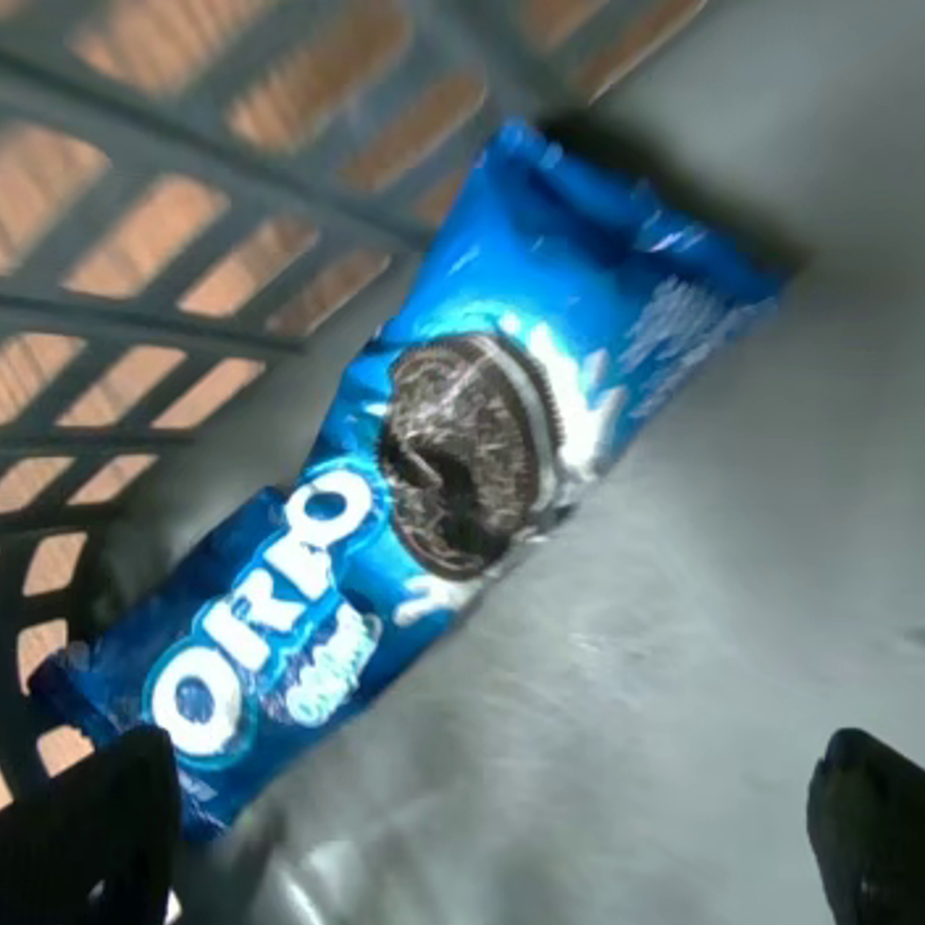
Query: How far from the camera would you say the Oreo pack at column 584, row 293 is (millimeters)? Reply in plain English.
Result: The distance from the camera to the Oreo pack at column 584, row 293 is 139 mm.
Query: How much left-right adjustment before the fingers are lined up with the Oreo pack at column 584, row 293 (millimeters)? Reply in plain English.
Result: Centering the tool tip on the Oreo pack at column 584, row 293 calls for a sideways translation of 16 mm to the right.
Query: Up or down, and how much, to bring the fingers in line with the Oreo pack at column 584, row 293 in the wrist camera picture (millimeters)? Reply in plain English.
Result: The up/down move of the end effector in its own frame that lines it up with the Oreo pack at column 584, row 293 is 38 mm up.
